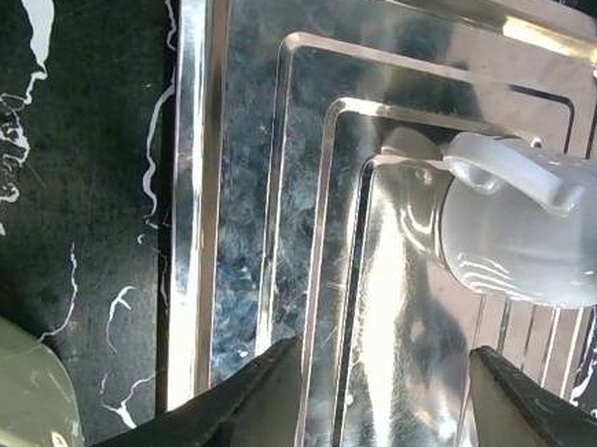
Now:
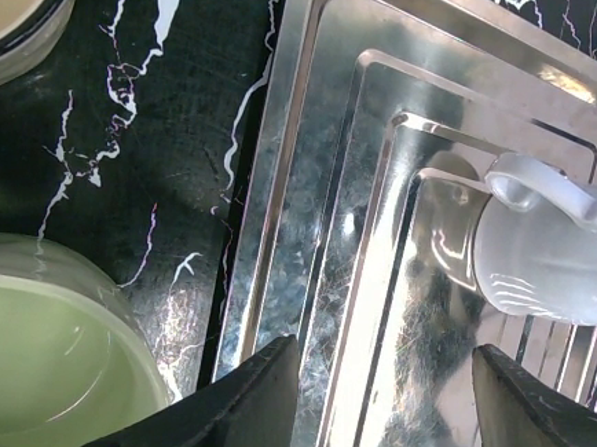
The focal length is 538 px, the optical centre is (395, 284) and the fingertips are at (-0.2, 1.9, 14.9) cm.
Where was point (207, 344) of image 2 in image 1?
[158, 376]
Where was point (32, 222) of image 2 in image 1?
out of view
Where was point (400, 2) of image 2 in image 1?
out of view
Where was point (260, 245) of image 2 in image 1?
[196, 271]
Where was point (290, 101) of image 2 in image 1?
[203, 111]
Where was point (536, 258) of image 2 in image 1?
[505, 246]
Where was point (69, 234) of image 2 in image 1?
out of view
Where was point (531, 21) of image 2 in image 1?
out of view
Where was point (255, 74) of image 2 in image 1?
[162, 83]
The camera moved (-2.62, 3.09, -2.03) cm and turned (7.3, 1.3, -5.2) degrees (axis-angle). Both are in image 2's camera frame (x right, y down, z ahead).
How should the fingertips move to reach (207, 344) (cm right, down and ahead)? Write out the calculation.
Match in image 1: (158, 376)
Lens distortion: small
With the camera's turn undone = (158, 376) rotated by (-7.3, -1.3, 5.2) degrees = (125, 426)
Disparity in x = 125 − 207 = -82 px
Pixels from centre = 125 − 395 = -270 px
Depth = (focal length × move right − pixels from centre × move ahead) ÷ disparity = (538 × (-2.62) − (-270) × (-2.03)) ÷ (-82) = (-1409.56 − 548.1) ÷ (-82) = -1957.66 ÷ (-82) = 23.9 cm
Right of the camera = (x − centre x) × depth ÷ focal length = (207 − 395) × 23.9 ÷ 538 = -8.4 cm
Down from the camera = (y − centre y) × depth ÷ focal length = (344 − 284) × 23.9 ÷ 538 = 2.7 cm
From the fingertips = (right, down, depth) − fingertips = (-8.4, 2.7, 23.9) − (-0.2, 1.9, 14.9) = (-8.2, 0.8, 9.0) cm
Would closing now pinch that exact spot? no
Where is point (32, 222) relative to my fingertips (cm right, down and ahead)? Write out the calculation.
Match in image 1: out of view, so can't triangulate
Depth by eye ≈ 19.3 cm
Right of the camera ≈ -13.2 cm
Down from the camera ≈ -2.3 cm
From the fingertips = (right, down, depth) − fingertips = (-13.2, -2.3, 19.3) − (-0.2, 1.9, 14.9) = (-13.0, -4.2, 4.4) cm
Would closing now pinch that exact spot? no
